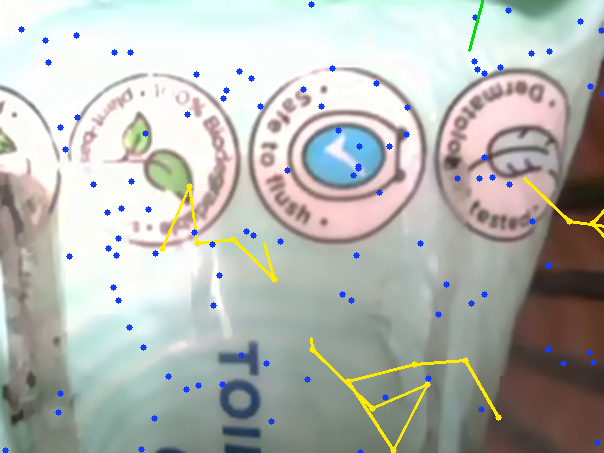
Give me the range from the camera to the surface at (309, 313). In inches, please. 2.8 in
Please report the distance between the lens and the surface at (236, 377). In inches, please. 2.7 in
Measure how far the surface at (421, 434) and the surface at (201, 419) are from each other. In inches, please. 1.0 in
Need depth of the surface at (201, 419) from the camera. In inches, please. 2.7 in
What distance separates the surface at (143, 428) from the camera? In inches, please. 2.7 in
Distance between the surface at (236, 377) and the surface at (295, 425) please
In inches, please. 0.3 in
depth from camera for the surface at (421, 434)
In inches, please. 2.8 in
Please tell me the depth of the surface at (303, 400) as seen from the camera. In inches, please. 2.8 in
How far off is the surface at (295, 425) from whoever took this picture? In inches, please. 2.8 in
